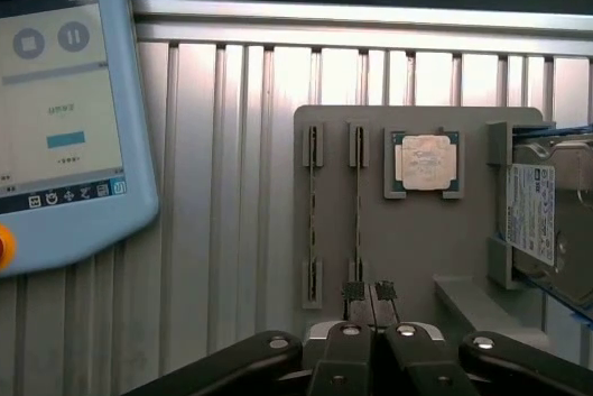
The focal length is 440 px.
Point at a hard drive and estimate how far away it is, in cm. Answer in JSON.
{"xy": [580, 237], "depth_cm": 24.3}
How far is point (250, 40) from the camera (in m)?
0.370
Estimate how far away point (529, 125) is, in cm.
33.2
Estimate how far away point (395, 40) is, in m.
0.374
